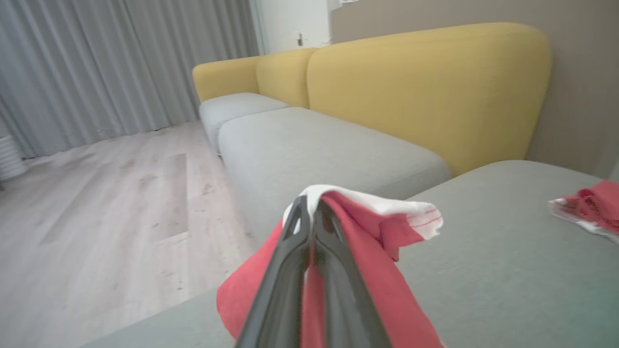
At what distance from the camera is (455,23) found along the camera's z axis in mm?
936

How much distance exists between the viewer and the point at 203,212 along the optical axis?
1201 mm

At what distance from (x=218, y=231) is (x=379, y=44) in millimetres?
1039

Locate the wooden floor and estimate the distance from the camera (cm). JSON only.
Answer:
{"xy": [96, 218], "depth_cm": 126.1}

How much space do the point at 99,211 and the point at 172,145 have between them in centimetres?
110.5

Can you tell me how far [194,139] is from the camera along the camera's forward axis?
240.3 cm

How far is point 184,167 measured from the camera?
1.761m

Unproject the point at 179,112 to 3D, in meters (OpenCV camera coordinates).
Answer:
(-1.693, -0.799, 3.129)

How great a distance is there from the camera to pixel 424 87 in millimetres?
777

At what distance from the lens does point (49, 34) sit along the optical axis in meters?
2.355

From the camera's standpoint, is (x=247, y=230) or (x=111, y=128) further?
(x=111, y=128)

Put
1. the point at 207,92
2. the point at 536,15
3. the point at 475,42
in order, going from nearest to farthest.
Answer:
the point at 475,42 → the point at 536,15 → the point at 207,92

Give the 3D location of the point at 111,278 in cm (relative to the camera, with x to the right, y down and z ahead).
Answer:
(-74.9, 39.6, 86.3)

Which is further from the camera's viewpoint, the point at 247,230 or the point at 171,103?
the point at 171,103

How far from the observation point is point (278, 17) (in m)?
2.420

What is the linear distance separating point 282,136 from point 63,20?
318.2 cm

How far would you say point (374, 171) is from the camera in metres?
0.642

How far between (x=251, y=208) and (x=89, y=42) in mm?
3233
